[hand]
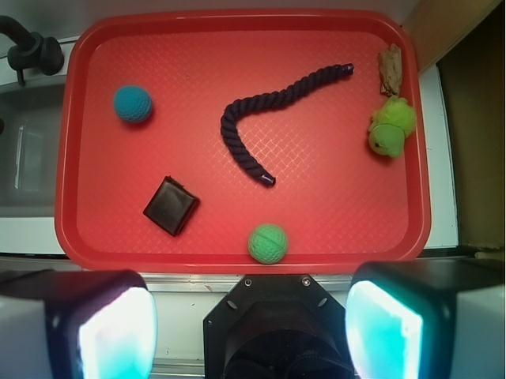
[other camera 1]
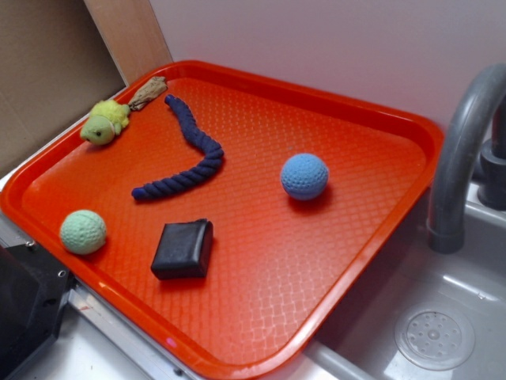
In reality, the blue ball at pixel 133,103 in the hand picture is four centimetres wide.
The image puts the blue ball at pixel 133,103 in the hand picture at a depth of twenty-seven centimetres.
